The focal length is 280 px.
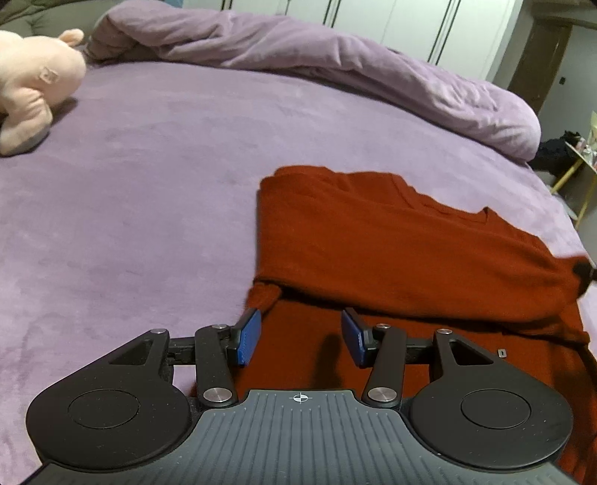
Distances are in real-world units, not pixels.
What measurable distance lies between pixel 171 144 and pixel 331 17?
6.280 ft

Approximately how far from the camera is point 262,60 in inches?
25.29

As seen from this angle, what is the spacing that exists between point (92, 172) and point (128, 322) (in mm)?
212

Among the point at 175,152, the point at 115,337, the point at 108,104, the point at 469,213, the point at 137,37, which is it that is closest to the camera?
the point at 115,337

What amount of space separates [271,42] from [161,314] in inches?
30.06

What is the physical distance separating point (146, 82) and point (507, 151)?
3.445ft

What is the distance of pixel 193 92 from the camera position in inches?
18.58

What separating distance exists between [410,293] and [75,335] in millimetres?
246

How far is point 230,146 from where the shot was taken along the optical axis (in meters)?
0.34

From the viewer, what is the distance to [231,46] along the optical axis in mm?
624

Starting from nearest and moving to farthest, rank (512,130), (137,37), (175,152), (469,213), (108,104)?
(175,152) → (469,213) → (108,104) → (137,37) → (512,130)

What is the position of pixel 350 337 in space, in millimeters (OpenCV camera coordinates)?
(23, 41, 121)

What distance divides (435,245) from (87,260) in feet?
1.03

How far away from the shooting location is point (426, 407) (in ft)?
0.17

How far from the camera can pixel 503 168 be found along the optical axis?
581 millimetres

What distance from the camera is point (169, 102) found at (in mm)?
422

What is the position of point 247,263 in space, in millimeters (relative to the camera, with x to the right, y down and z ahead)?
(-42, 13, 220)

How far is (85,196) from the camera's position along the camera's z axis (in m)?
0.23

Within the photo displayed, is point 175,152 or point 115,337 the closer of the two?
point 115,337

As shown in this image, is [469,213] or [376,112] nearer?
[469,213]

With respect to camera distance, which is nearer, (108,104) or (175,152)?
(175,152)

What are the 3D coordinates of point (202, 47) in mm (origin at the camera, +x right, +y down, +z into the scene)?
(-280, -574, 617)

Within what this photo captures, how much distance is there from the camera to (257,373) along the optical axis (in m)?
0.14
